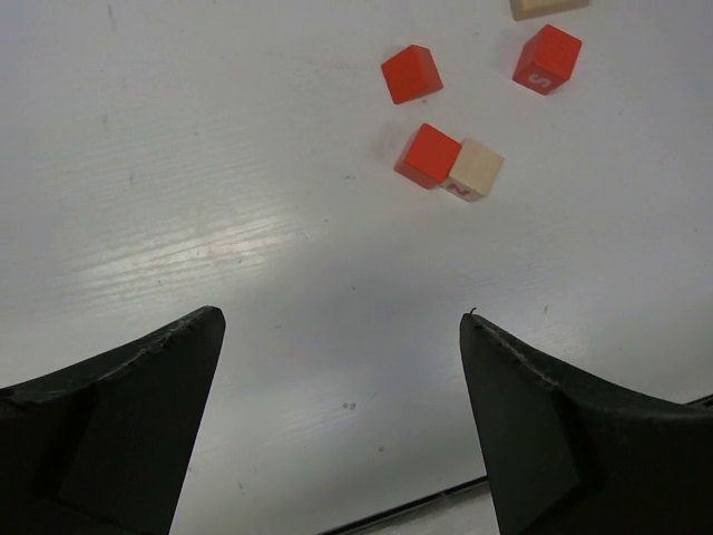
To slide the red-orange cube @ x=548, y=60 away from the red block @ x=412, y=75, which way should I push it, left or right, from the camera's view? right
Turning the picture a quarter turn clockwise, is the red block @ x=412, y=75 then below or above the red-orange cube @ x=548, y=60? above
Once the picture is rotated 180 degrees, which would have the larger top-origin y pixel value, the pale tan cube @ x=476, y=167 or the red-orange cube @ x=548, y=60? the red-orange cube
